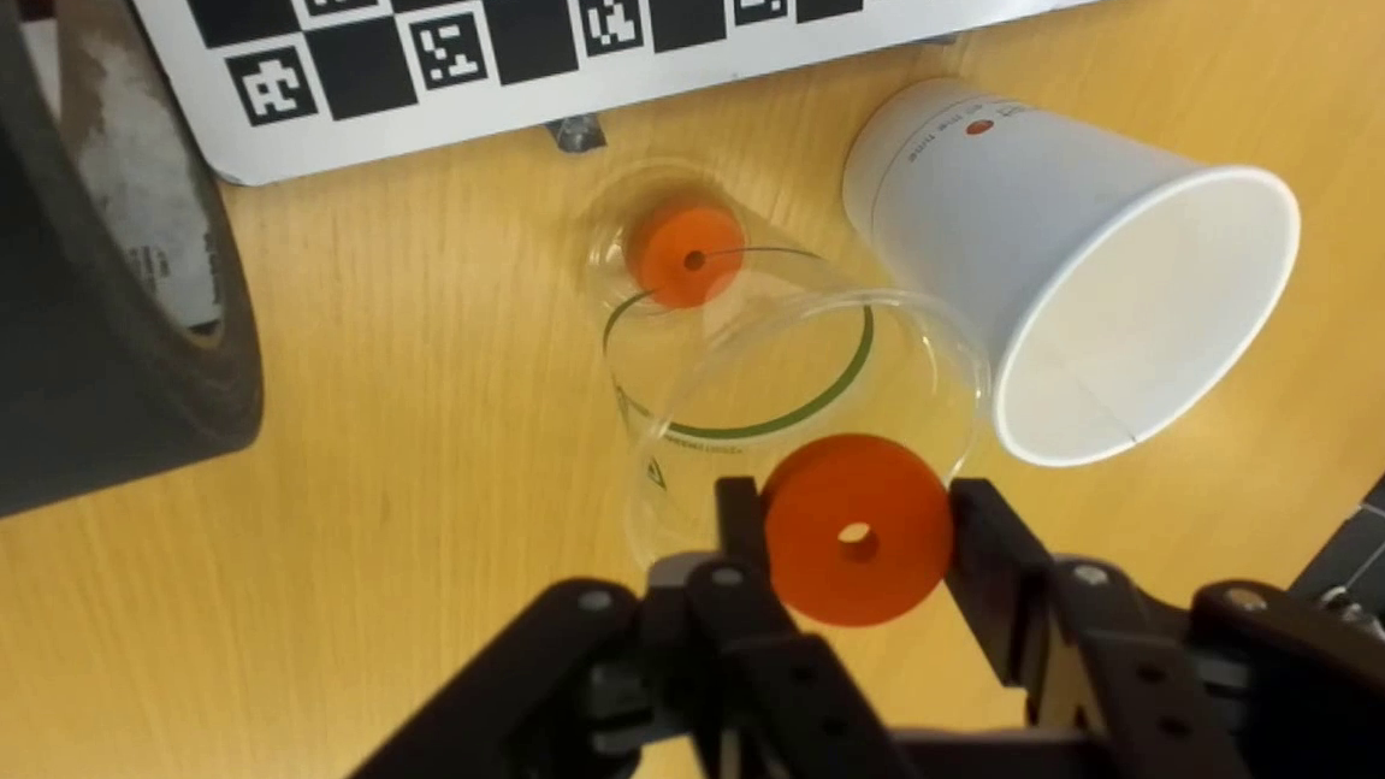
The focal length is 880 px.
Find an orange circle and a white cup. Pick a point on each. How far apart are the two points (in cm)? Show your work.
Orange circle: at (851, 484), depth ≈ 15.9 cm
White cup: at (1085, 235), depth ≈ 19.9 cm
Offset in the image plane ≈ 8.0 cm
Depth offset = 19.9 − 15.9 = 4.0 cm
Straight-line distance = √(offset in the image plane² + depth offset²) = √(8.0² + 4.0²) = 8.9 cm
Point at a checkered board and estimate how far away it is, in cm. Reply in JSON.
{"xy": [337, 69], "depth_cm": 19.9}
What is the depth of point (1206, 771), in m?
0.081
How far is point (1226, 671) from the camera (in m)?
0.115
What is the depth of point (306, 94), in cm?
19.9
